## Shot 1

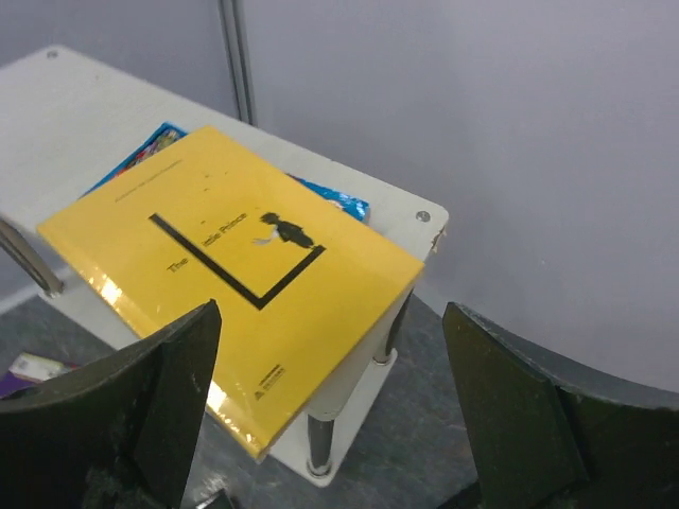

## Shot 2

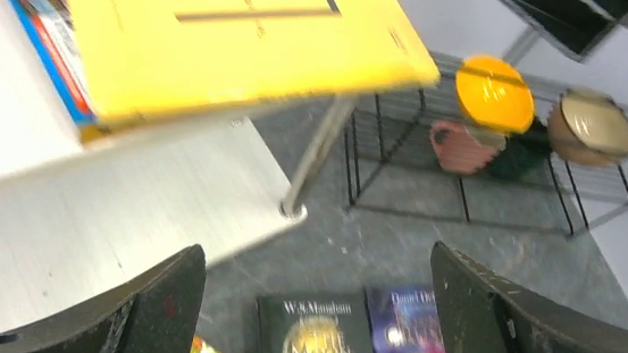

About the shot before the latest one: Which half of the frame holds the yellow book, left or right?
left
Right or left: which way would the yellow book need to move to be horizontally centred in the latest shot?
right
